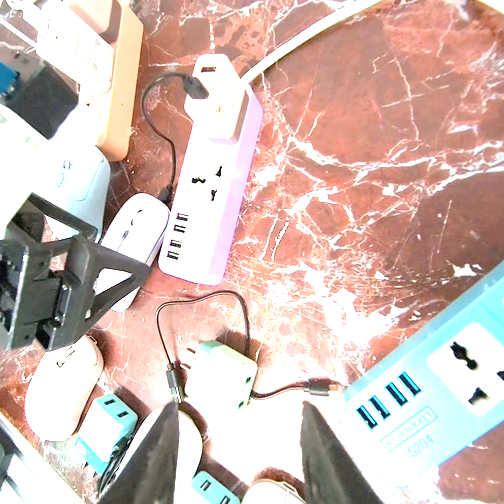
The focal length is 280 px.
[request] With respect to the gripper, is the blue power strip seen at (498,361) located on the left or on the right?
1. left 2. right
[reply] 2
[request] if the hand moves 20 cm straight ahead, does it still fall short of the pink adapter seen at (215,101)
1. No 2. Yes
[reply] 1
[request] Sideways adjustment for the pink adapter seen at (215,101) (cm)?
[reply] left by 1.7 cm
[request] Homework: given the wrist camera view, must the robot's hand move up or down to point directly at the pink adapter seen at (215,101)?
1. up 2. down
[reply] 1
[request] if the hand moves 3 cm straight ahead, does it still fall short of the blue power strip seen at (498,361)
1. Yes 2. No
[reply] 1
